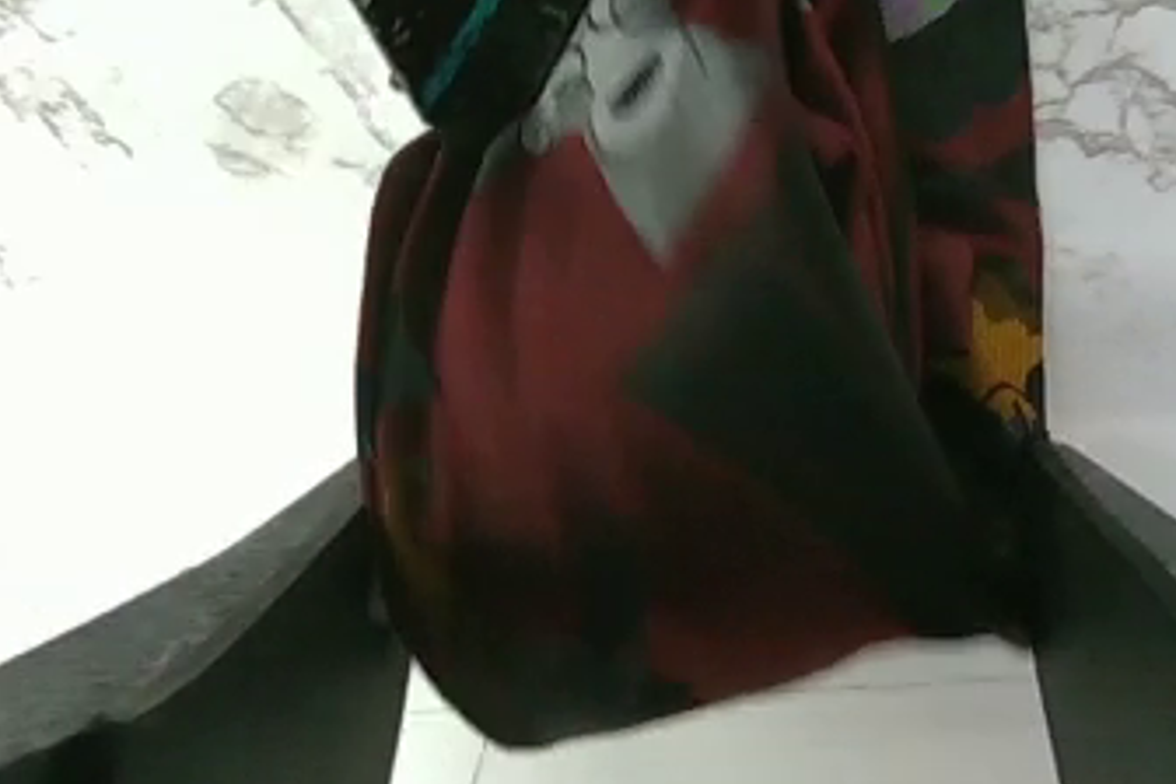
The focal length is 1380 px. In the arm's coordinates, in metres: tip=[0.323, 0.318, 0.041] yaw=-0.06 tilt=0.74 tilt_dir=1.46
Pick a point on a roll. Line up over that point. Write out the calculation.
Roll: at (649, 467)
Spot straight below the gripper: (724, 485)
Offset right in the image ≈ -0.008 m
Offset up in the image ≈ 0.009 m
Image right, in the arm's axes = (cos(yaw), sin(yaw)) = (cos(-0.06), sin(-0.06)) = (0.998, -0.060)
Image up, in the arm's axes = (-sin(yaw), cos(yaw)) = (0.060, 0.998)
Move = offset right * image right + offset up * image up = -0.008 * (0.998, -0.060) + 0.009 * (0.060, 0.998) = (-0.007, 0.009) m
Target = tip + move = (0.323, 0.318) + (-0.007, 0.009) = (0.316, 0.327) m
Length of the move = sqrt((-0.007)^2 + 0.009^2) = 0.011 m
Lined up already (within 0.02 m)? 0.011 < 0.02, so yes
